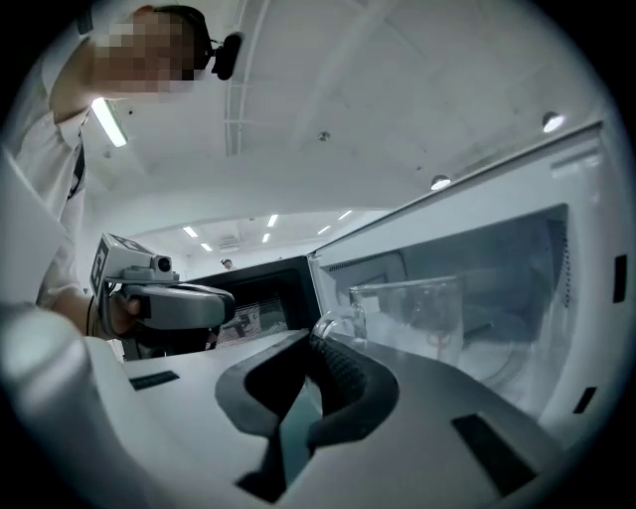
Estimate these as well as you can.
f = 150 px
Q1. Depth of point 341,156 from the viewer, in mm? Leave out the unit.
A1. 2937

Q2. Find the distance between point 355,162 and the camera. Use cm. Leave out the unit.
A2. 309.7

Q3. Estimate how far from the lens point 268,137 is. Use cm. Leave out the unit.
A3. 213.9

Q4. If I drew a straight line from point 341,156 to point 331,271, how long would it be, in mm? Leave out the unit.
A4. 3490

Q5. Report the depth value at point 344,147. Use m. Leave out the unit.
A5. 2.701

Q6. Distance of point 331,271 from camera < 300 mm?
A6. Yep.

